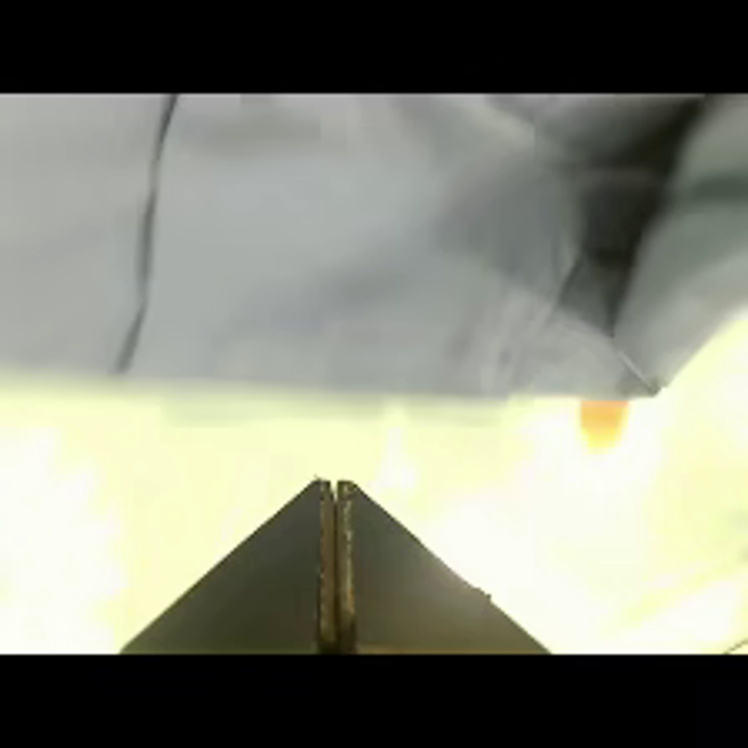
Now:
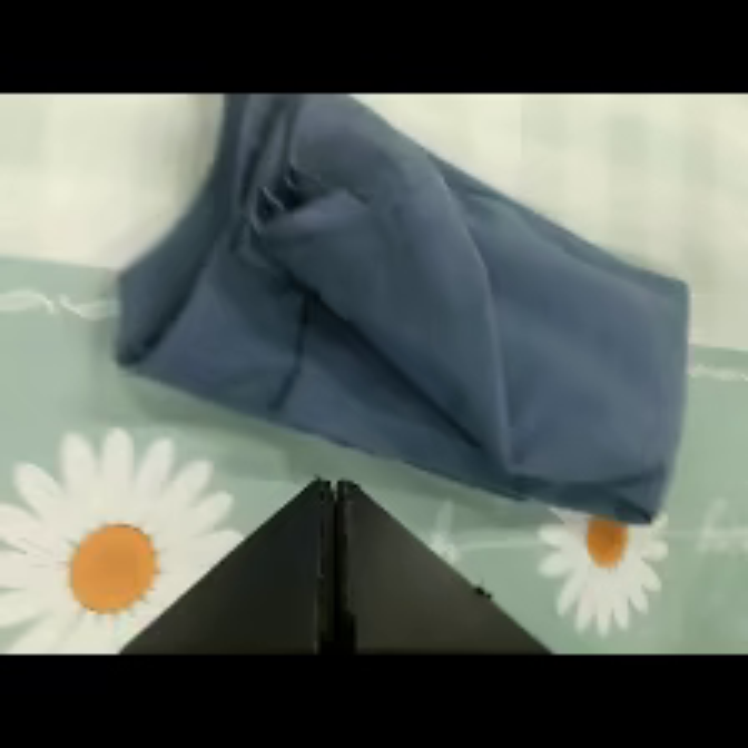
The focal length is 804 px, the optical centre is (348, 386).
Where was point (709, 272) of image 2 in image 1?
out of view
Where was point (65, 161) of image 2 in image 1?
out of view
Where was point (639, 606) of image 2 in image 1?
[638, 495]
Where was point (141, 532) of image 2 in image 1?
out of view
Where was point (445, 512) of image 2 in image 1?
[398, 441]
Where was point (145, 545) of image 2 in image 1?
out of view
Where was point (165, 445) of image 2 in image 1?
out of view
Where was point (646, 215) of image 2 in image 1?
out of view
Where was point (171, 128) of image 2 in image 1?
out of view
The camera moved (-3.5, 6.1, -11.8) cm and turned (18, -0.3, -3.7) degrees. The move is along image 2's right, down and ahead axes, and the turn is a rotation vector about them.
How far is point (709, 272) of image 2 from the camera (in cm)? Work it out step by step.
Same point in image 1: out of view, so can't triangulate
Depth by eye ≈ 57.3 cm
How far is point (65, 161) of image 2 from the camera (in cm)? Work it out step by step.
Same point in image 1: out of view, so can't triangulate
Depth by eye ≈ 34.2 cm
